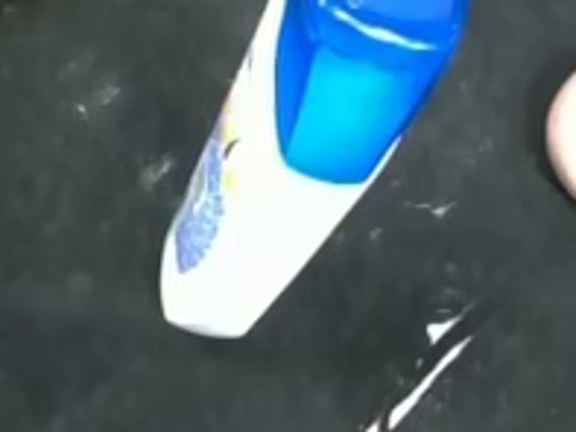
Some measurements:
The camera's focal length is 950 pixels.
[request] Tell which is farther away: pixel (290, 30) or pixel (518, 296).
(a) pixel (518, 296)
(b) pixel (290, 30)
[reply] (a)
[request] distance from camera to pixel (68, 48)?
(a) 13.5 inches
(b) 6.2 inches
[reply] (a)
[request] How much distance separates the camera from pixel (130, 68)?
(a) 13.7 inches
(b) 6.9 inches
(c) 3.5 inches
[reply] (a)
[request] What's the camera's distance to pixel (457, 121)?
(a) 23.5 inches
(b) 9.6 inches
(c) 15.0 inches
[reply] (c)
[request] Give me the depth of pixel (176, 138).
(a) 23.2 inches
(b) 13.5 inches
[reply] (b)
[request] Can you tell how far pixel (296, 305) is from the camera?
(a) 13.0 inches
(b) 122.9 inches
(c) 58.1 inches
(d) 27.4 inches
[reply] (a)
